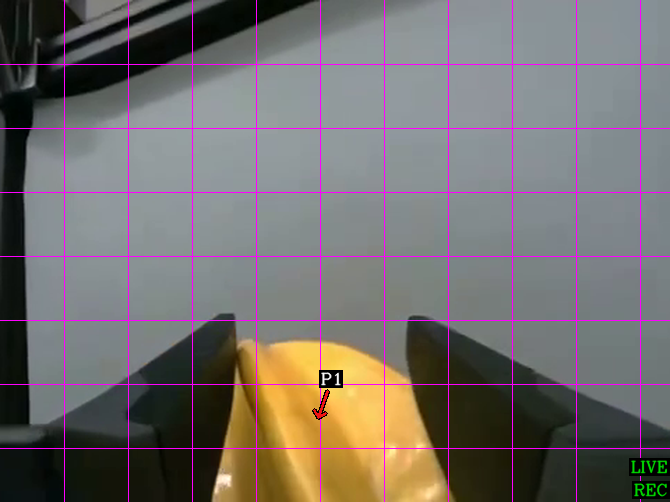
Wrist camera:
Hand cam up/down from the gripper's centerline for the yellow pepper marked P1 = down
